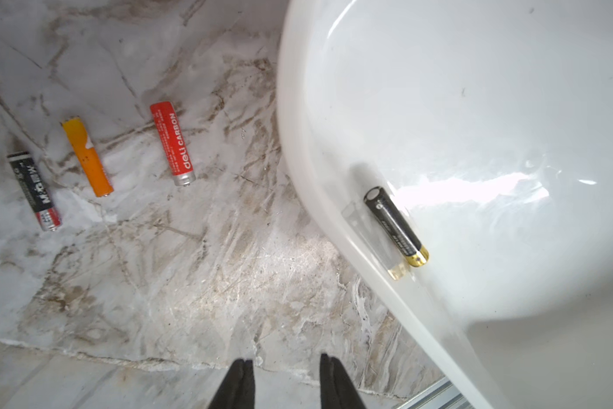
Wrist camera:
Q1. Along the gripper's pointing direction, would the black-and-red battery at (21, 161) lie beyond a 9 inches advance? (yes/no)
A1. No.

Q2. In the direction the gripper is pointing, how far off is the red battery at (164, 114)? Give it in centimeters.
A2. The red battery at (164, 114): 11.8 centimeters.

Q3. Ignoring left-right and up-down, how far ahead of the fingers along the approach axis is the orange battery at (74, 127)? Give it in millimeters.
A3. 104 millimeters along the approach axis.

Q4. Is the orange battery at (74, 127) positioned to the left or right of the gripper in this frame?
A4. That's left.

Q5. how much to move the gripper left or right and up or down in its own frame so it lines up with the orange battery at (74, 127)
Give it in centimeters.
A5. In the gripper frame, pointing the fingers straight at the orange battery at (74, 127) calls for a shift of 12.1 centimeters to the left and 5.1 centimeters up.

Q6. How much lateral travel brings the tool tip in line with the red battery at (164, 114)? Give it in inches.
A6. I'd say 2.9 inches to the left.

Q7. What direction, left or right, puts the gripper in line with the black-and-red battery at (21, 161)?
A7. The answer is left.

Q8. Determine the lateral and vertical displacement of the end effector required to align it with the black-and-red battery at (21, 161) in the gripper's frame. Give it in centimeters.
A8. Shift 14.6 centimeters to the left and 3.6 centimeters up.

